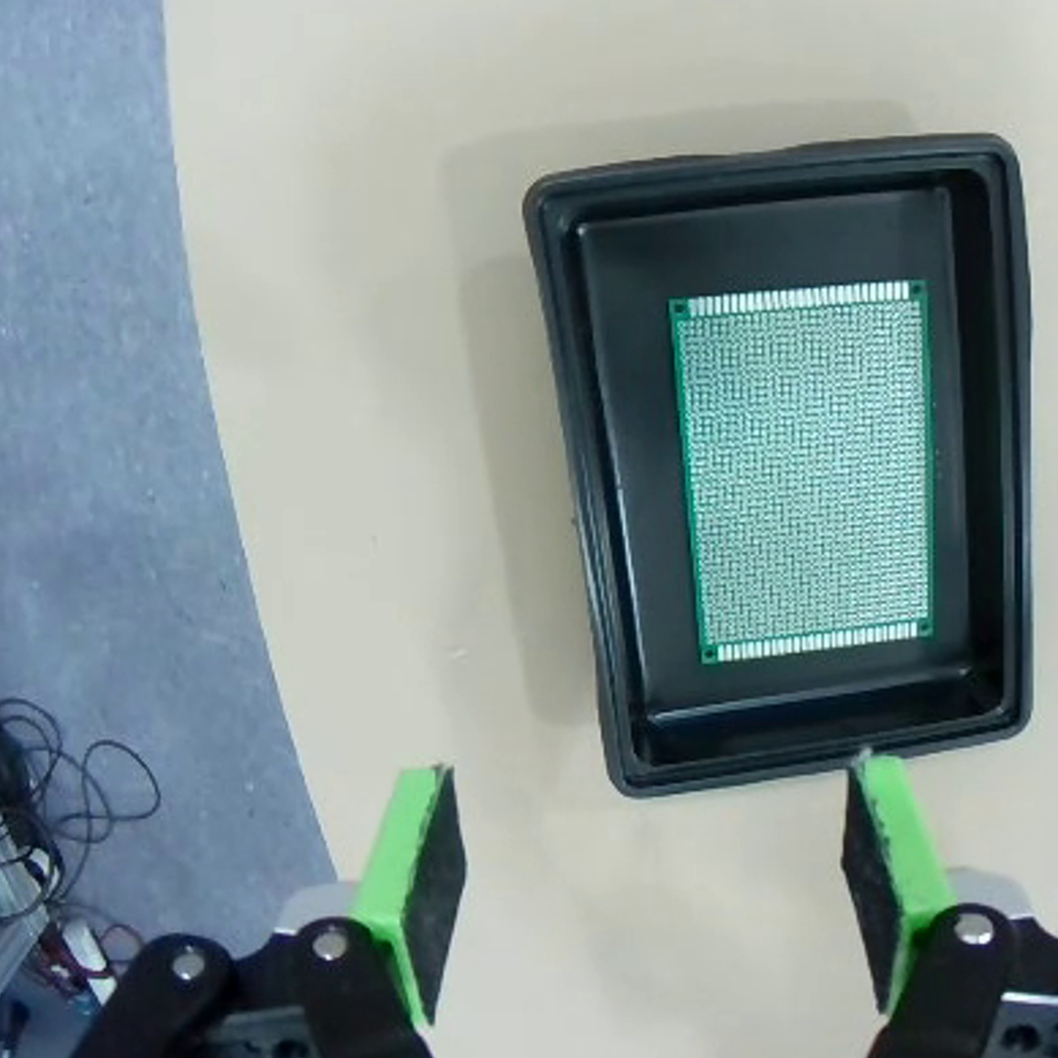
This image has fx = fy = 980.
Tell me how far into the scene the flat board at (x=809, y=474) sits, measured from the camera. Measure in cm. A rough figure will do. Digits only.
30

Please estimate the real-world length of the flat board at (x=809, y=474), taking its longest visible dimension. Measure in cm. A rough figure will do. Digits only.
12

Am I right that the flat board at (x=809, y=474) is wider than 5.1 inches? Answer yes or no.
no

